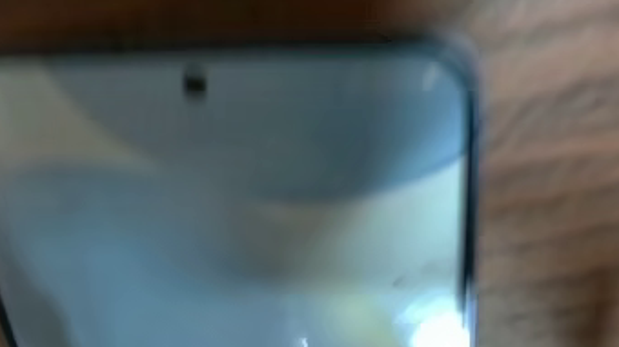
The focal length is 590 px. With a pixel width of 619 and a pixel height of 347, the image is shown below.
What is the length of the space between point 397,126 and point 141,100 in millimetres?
38

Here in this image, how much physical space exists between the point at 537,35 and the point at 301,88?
0.035 meters

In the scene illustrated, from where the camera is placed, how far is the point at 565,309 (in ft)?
0.321

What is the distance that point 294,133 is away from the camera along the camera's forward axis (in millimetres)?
88

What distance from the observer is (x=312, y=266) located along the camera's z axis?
0.316 feet

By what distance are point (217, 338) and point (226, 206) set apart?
0.027m

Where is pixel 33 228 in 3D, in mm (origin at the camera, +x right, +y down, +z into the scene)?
(-44, 9, 99)

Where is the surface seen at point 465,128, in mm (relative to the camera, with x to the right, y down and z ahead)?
(23, -7, 88)

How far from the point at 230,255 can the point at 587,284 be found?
0.198 feet

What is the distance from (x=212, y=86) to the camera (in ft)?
0.291

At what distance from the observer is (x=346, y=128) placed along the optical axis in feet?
0.286

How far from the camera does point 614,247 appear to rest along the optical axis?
9.3cm

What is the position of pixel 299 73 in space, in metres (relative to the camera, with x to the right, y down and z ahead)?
(-0.001, -0.014, 0.087)

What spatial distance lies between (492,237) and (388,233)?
18 millimetres

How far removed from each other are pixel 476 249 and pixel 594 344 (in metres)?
0.030

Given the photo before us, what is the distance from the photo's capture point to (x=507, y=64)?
8.5 centimetres

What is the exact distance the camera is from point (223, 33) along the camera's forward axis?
87mm

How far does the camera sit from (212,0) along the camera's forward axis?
8.6cm
